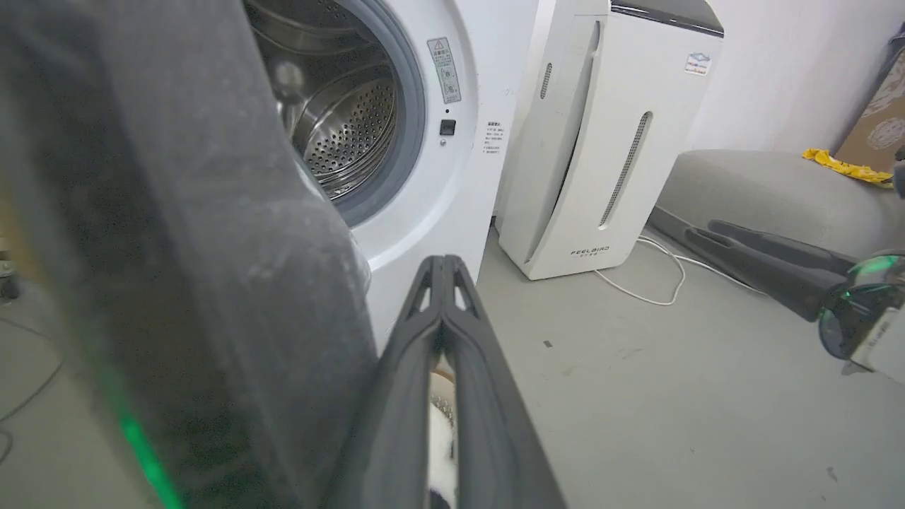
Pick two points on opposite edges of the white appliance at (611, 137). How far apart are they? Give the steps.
Real span ~ 40.1 cm
Endpoints: (528, 111), (675, 158)
Span in the image = sqrt((675 - 528)**2 + (158 - 111)**2) = 154 px
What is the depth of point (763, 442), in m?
0.642
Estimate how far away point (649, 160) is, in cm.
86.7
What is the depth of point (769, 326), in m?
0.958
